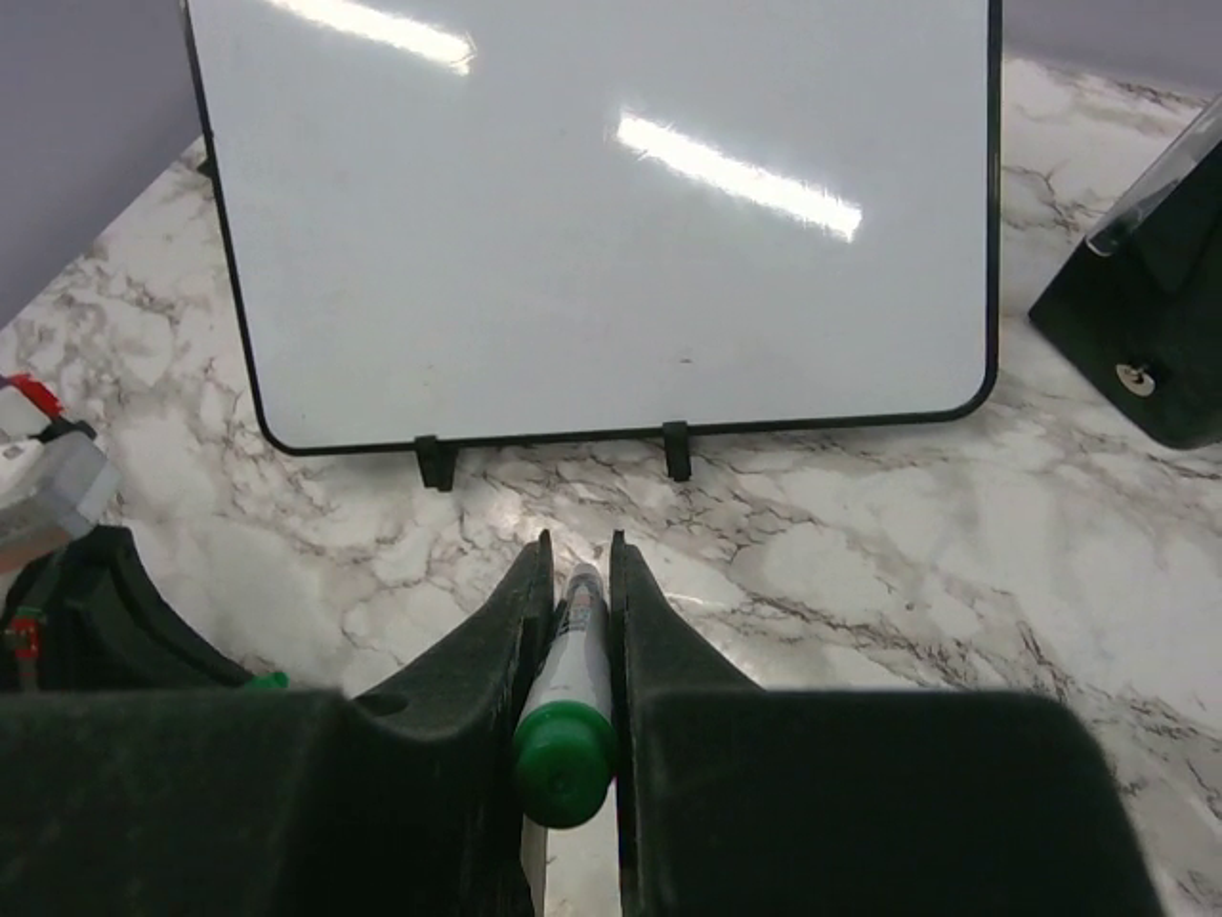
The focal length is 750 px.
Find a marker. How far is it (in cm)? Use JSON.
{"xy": [566, 734], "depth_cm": 8.1}
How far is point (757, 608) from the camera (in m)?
0.385
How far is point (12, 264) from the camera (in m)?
0.681
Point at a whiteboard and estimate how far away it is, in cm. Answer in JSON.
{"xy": [531, 218], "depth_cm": 39.8}
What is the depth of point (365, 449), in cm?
44.8
